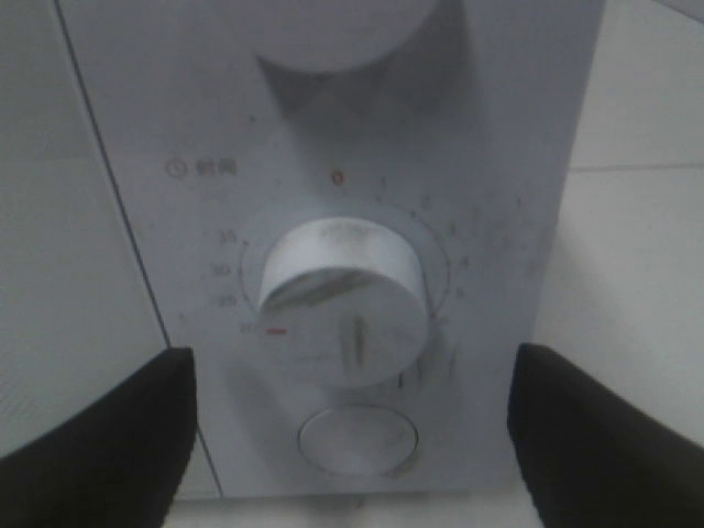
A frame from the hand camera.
Getting the TCP in line with the timer knob takes 0.1 inches to the left and 0.8 inches up.
The timer knob sits 4.4 inches from the camera.
The TCP must translate sideways to align with the round button, by 0.1 inches to the right.
Viewed through the wrist-mounted camera, the round button is displaced vertically from the gripper's boresight by 1.6 inches down.
Along the gripper's pointing direction, the round button lies ahead of the fingertips by 1.2 inches.
